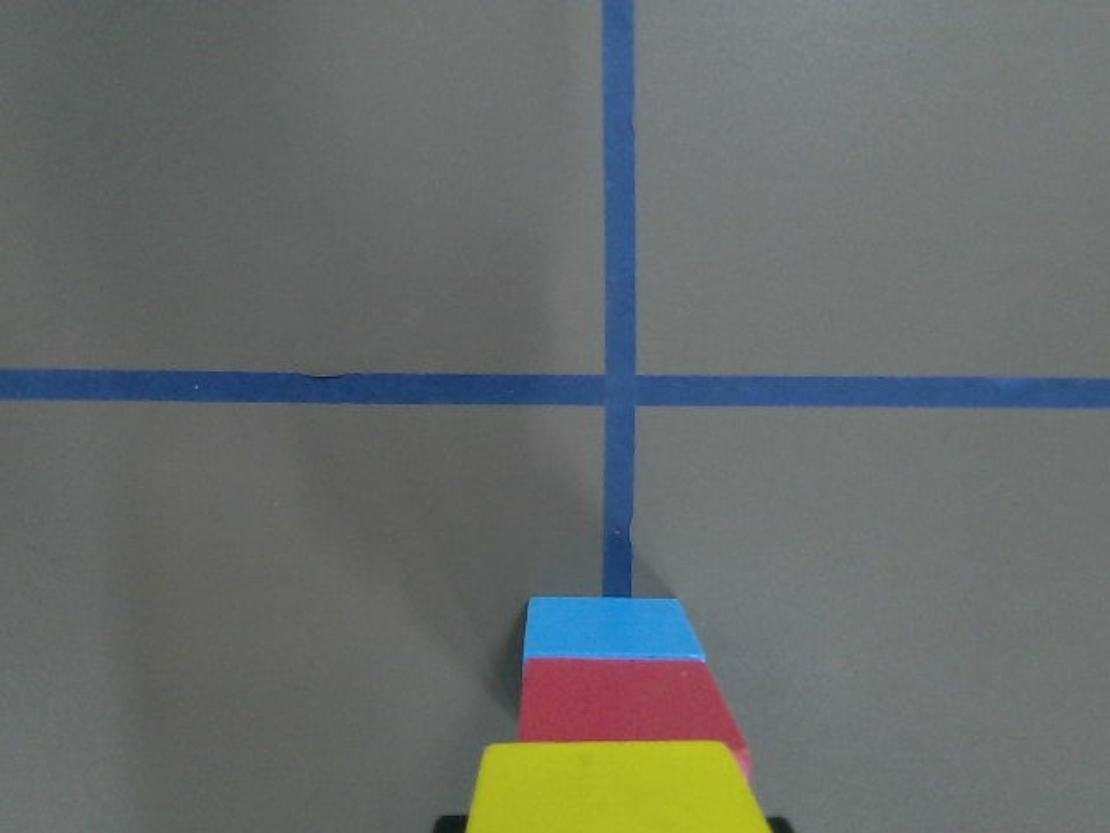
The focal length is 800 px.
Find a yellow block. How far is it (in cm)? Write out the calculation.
Pixel: (621, 785)
Edge pixels: (476, 787), (748, 787)
Size in the image = 748 - 476 = 272 px
True size ≈ 4.8 cm
Depth = focal length * true size / size in the image = 800 * 4.8 / 272 = 14.1 cm
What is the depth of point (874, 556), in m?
0.267
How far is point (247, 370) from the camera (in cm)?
26.0
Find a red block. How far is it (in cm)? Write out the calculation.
Pixel: (576, 698)
Edge pixels: (524, 688), (735, 719)
Size in the image = sqrt((735 - 524)^2 + (719 - 688)^2) = 213 px
True size ≈ 5.1 cm
Depth = focal length * true size / size in the image = 800 * 5.1 / 213 = 19.2 cm
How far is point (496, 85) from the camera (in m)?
0.251
